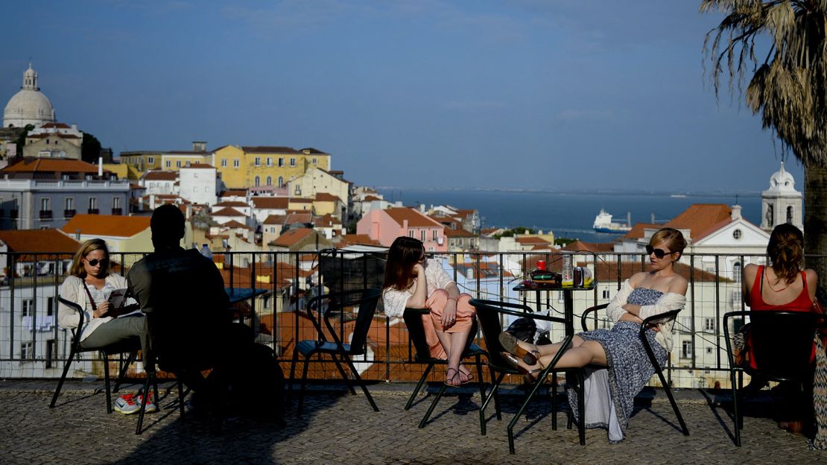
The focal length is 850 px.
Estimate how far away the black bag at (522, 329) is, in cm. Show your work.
Endpoints: (504, 331), (536, 331)
Real size: about 19.9 cm
Size in the image = 536 - 504 = 32 px
Distance = focal length * real size / size in the image = 850 * 19.9 / 32 = 528.6 cm
